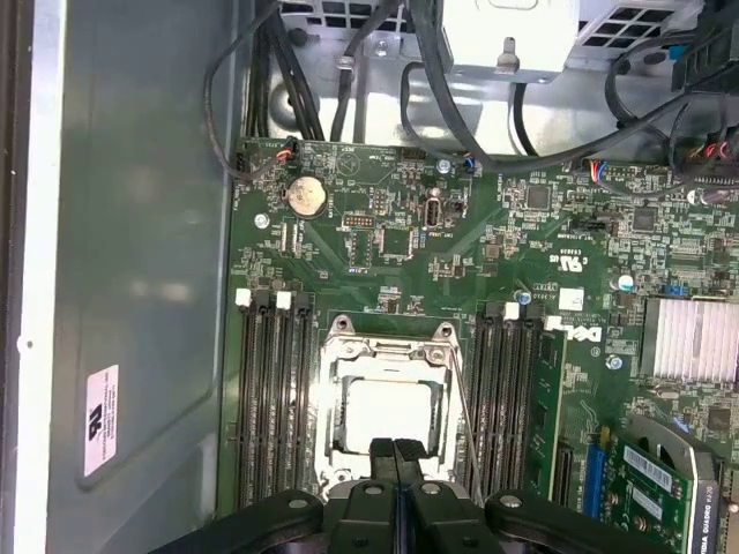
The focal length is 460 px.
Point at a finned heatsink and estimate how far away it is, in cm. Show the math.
Pixel: (691, 335)
Edges: (688, 379), (693, 301)
Apparent span = sqrt((693 - 688)**2 + (379 - 301)**2) = 78 px
Physical span ~ 4.2 cm
Depth = focal length * physical span / apparent span = 460 * 4.2 / 78 = 24.8 cm
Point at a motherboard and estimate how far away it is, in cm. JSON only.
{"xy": [460, 308], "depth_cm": 25.0}
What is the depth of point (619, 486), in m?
0.23
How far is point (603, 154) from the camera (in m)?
0.26
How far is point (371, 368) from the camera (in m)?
0.24
